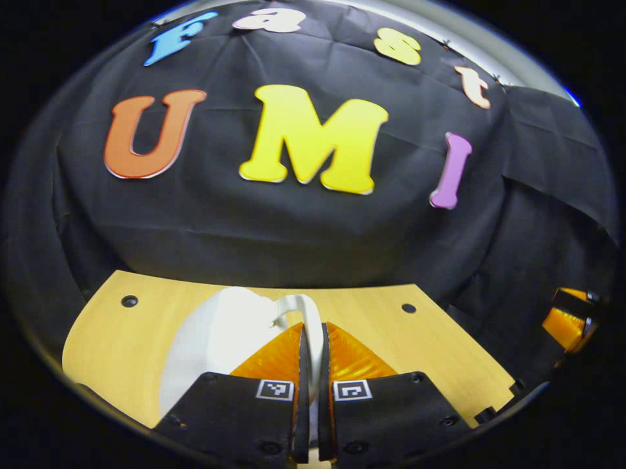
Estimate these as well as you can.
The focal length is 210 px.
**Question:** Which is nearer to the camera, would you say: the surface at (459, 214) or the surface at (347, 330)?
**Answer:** the surface at (347, 330)

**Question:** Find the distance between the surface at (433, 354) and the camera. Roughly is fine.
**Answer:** approximately 383mm

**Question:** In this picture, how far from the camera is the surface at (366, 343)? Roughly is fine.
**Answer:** approximately 425mm

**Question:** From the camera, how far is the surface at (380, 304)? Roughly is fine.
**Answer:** approximately 590mm

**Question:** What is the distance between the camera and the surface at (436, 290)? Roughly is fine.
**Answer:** approximately 778mm

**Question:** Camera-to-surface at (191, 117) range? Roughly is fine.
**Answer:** approximately 358mm

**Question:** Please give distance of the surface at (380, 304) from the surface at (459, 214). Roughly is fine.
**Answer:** approximately 470mm

